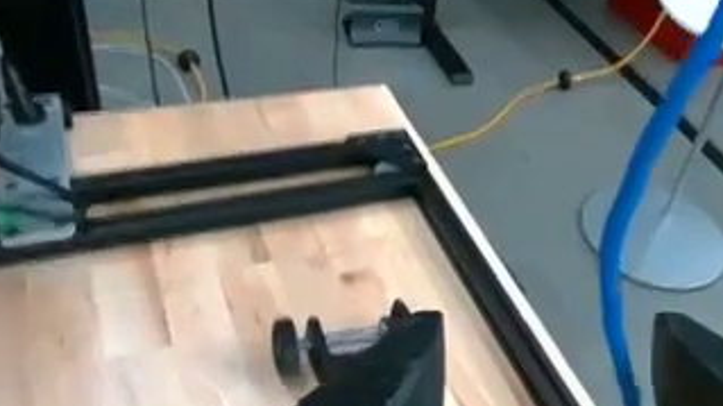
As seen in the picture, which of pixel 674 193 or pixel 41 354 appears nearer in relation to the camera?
pixel 41 354

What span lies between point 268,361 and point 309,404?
47.3 centimetres

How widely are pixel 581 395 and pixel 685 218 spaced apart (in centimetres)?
154.3

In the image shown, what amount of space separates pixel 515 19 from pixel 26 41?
2.131 metres

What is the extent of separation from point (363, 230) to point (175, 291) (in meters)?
0.161

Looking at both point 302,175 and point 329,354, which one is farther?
point 302,175

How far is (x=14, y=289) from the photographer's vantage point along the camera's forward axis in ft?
1.887

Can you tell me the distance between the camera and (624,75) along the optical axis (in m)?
2.466

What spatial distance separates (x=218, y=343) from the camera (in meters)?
0.547

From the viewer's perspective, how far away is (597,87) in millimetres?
2393

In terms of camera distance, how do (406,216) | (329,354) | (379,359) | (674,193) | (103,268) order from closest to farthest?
(379,359) → (329,354) → (103,268) → (406,216) → (674,193)

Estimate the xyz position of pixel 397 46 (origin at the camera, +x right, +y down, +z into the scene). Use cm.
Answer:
(13.0, -51.9, 245.9)

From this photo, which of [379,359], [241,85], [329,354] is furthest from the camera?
[241,85]

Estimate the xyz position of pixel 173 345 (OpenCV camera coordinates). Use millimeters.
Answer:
(-129, 101, 544)

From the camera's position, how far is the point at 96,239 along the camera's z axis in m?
0.604

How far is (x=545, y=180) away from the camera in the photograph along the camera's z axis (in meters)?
1.993

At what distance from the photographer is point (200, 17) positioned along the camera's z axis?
8.117 feet

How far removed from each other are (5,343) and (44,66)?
440 mm

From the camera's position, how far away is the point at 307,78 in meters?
2.271

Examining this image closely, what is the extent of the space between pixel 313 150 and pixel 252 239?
11.2 cm

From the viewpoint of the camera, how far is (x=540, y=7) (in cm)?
279.4

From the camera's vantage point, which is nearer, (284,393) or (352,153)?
(284,393)

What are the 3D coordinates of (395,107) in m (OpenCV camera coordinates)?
(0.039, -0.100, 0.783)
